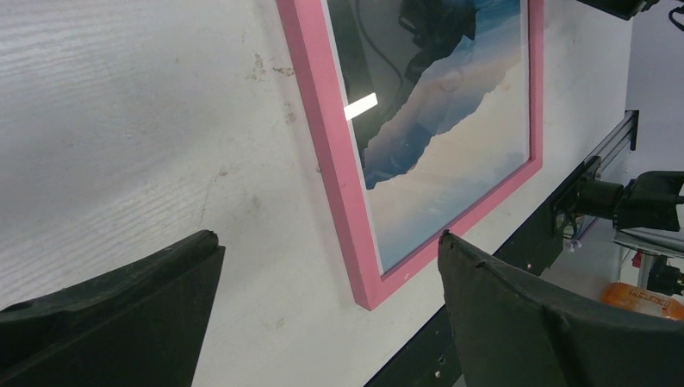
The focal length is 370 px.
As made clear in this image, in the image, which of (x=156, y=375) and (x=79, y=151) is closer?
(x=156, y=375)

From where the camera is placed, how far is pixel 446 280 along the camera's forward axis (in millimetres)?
137

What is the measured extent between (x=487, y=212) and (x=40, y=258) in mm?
423

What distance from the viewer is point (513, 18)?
16.22 inches

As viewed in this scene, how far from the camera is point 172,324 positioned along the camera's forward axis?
4.21 inches

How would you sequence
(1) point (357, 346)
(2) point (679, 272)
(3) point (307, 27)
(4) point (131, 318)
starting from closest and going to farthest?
(4) point (131, 318)
(3) point (307, 27)
(1) point (357, 346)
(2) point (679, 272)

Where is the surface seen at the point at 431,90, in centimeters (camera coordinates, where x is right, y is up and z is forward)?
(8.4, 9.7, 35.3)

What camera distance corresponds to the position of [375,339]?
0.380m

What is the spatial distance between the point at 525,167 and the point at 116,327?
51.2cm

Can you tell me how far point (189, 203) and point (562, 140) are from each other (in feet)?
1.875

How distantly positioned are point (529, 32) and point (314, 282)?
382 mm

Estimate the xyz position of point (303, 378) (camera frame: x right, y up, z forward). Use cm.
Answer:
(-3.4, -16.4, 32.7)

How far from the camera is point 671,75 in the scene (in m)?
0.721

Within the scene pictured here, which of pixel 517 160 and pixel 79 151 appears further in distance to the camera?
pixel 517 160

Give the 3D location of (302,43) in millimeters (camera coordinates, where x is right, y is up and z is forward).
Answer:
(-26, 98, 245)

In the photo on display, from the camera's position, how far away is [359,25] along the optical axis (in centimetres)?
28.4

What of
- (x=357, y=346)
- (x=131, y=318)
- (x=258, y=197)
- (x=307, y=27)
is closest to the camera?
(x=131, y=318)

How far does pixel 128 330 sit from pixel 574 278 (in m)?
0.865

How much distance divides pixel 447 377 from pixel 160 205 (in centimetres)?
43.5

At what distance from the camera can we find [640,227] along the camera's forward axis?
1.871ft

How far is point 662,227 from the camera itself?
0.548 meters

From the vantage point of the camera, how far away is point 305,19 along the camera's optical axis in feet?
0.789

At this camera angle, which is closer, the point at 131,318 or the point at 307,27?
the point at 131,318
